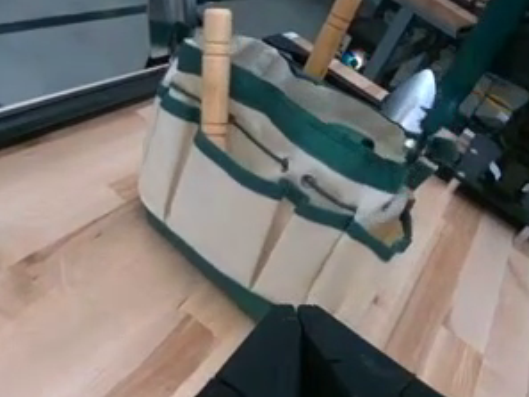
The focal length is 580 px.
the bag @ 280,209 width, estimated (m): 0.19
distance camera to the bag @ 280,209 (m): 0.39
